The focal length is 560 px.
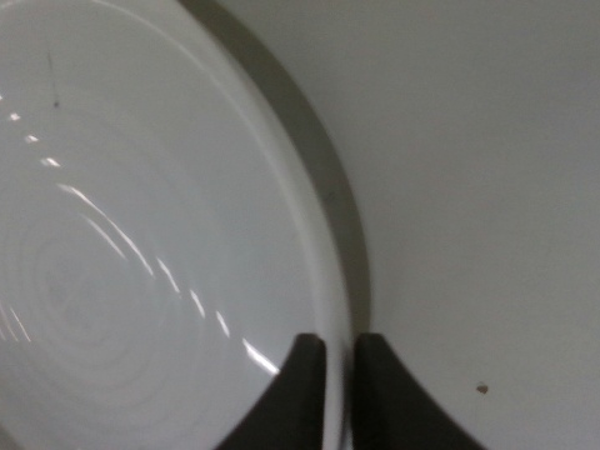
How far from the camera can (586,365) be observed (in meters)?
0.169

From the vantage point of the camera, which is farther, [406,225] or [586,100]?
[406,225]

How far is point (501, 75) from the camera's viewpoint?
0.154m

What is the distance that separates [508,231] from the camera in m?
0.164

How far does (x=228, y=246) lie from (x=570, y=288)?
0.100 m

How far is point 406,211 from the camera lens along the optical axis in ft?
0.559

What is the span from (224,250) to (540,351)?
10.0cm

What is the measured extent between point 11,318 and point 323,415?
12.9cm

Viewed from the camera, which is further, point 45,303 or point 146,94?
point 45,303

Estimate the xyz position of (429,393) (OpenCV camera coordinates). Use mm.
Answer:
(22, 28, 95)

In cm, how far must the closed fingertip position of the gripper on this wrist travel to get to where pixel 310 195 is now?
6.0

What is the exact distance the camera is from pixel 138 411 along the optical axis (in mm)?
194

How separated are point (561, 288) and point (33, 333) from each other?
0.549ft

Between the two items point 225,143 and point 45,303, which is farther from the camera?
point 45,303

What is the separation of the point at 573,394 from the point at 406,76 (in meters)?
0.108

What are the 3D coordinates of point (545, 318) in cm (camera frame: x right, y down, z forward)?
(7.3, 2.8, 16.8)

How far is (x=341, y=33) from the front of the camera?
162 mm

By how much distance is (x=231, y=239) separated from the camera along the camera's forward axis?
0.166 m

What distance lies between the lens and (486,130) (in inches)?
6.24

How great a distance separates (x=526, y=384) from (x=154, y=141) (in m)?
0.133

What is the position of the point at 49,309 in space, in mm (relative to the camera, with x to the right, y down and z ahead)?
(-81, 27, 185)

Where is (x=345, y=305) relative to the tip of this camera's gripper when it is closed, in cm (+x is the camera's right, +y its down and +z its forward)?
(0.6, -0.6, 5.5)

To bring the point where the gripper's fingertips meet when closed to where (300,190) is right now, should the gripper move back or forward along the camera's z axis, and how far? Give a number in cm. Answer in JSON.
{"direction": "forward", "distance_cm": 4.3}

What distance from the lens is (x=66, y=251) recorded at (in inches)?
6.96

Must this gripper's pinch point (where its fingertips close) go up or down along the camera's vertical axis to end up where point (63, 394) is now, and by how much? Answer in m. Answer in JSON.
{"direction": "down", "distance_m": 0.026}
